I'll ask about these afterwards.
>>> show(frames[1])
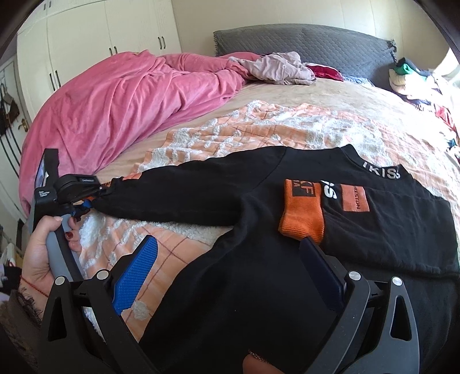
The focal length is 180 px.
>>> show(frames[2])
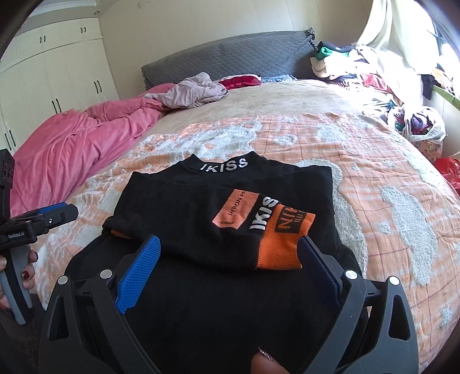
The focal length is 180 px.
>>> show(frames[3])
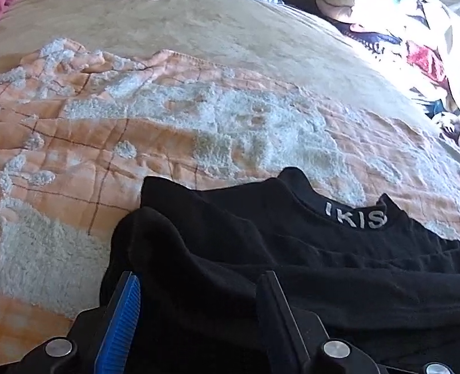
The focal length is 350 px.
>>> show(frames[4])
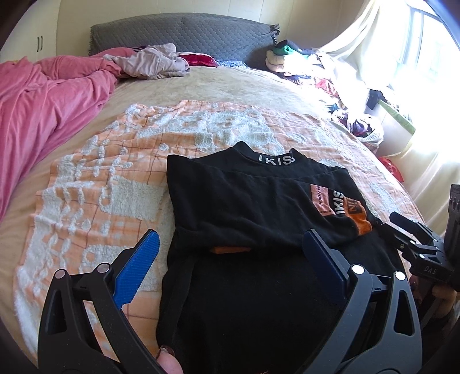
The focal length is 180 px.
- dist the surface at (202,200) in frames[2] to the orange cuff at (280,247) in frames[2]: 5.3 in
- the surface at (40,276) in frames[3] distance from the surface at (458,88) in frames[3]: 79.3 in
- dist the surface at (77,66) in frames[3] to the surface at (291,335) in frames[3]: 16.3 in
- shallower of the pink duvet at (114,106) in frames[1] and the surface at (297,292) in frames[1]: The surface at (297,292) in frames[1]
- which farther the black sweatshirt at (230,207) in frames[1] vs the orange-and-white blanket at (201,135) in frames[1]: The orange-and-white blanket
